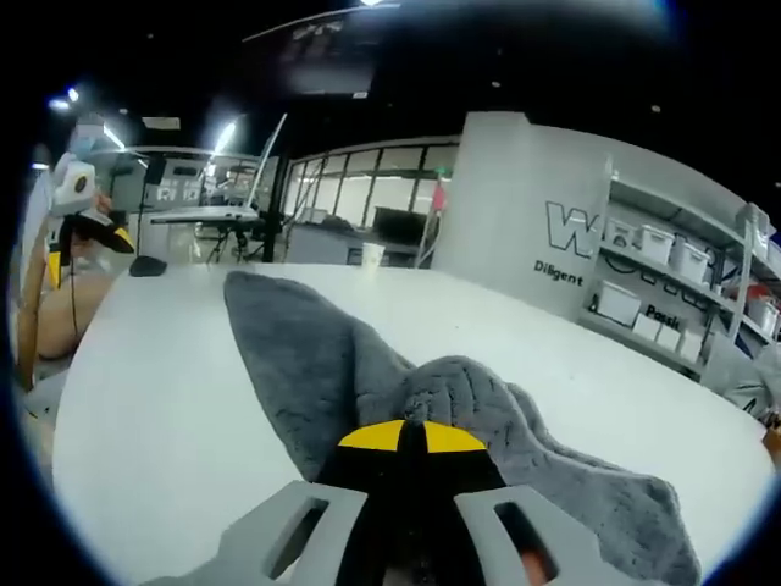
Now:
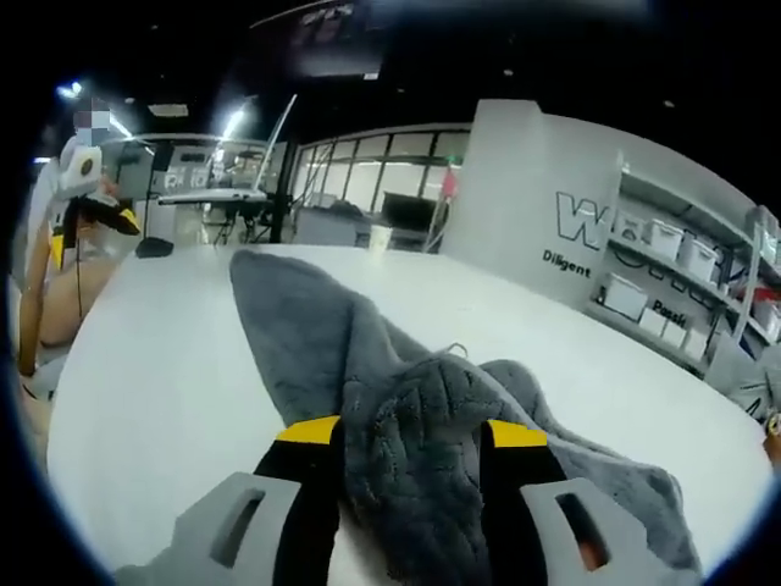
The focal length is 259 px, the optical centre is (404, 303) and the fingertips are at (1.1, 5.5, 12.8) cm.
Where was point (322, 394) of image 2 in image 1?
[325, 422]
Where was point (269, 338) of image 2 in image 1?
[266, 364]
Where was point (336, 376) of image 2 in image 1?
[337, 403]
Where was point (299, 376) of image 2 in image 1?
[299, 404]
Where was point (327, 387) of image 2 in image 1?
[329, 414]
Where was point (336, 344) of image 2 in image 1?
[335, 371]
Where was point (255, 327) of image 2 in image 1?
[252, 353]
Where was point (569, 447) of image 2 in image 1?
[568, 462]
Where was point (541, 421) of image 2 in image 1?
[540, 437]
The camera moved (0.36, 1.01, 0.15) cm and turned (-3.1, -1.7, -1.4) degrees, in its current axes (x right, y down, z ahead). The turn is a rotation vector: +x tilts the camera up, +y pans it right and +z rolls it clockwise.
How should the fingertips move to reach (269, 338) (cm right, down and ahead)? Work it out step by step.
Match in image 1: (266, 364)
Lens distortion: too large to triangulate
Estimated depth ≈ 22.0 cm
Right of the camera ≈ -12.8 cm
Down from the camera ≈ 3.3 cm
Offset = (right, down, depth) - fingertips = (-12.8, 3.3, 22.0) - (1.1, 5.5, 12.8) = (-13.9, -2.2, 9.2) cm
Between the fingers? no
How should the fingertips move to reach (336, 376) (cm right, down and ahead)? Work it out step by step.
Match in image 1: (337, 403)
Lens distortion: small
With the camera's turn undone = (337, 403) rotated by (3.1, 1.7, 1.4) degrees = (344, 385)
Disparity in y = 385 - 376 = 9 px, too small to triangulate
Estimated depth ≈ 19.9 cm
Right of the camera ≈ -5.5 cm
Down from the camera ≈ 5.9 cm
Offset = (right, down, depth) - fingertips = (-5.5, 5.9, 19.9) - (1.1, 5.5, 12.8) = (-6.6, 0.4, 7.1) cm
Between the fingers? no
